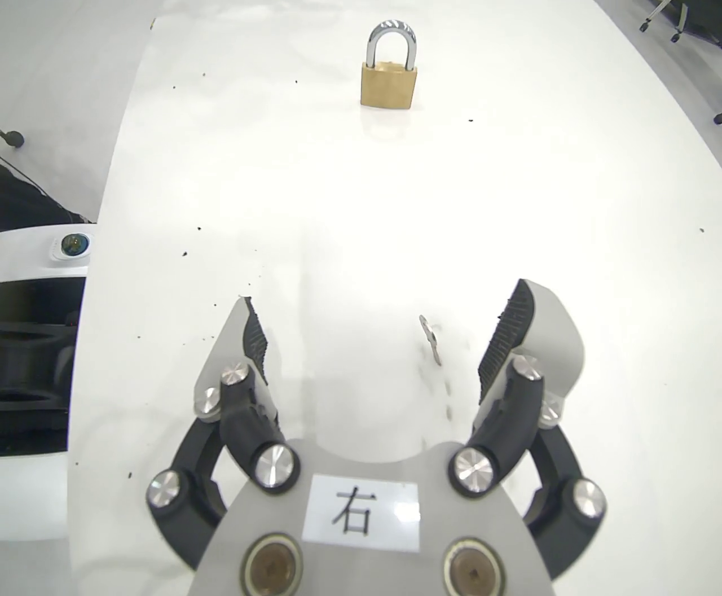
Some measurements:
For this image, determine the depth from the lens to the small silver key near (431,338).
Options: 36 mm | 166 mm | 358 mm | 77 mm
166 mm

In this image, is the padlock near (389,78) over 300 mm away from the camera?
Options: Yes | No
No

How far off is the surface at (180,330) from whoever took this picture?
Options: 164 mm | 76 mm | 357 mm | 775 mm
164 mm

